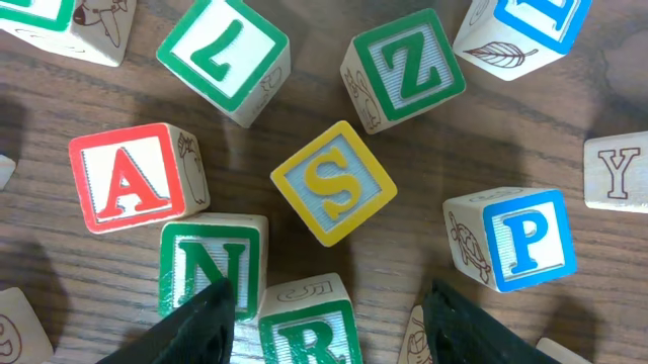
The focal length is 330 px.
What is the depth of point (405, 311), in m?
0.14
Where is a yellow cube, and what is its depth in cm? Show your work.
Position in the image: (331, 180)
Edge pixels: (297, 212), (372, 154)
Span in the image = sqrt((372 - 297)^2 + (212 - 154)^2) = 95 px
True span: about 3.0 cm
Depth = focal length * true span / span in the image = 330 * 3.0 / 95 = 10.4 cm
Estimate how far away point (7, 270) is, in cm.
12.2
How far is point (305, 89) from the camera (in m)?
0.13
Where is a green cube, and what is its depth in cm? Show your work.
Position in the image: (307, 322)
Edge pixels: (260, 334), (353, 317)
Span in the image = sqrt((353 - 260)^2 + (334 - 317)^2) = 95 px
True span: about 2.9 cm
Depth = focal length * true span / span in the image = 330 * 2.9 / 95 = 10.1 cm
